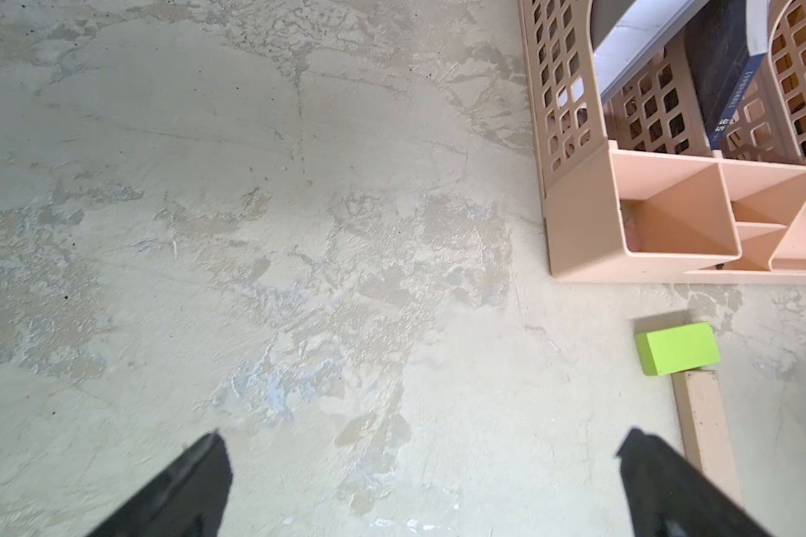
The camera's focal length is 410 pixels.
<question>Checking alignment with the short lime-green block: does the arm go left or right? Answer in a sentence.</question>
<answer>With respect to the fingers, the short lime-green block is located on the right.</answer>
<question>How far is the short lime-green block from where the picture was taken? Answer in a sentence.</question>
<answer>From the viewpoint of this photo, the short lime-green block is 31.7 cm away.</answer>
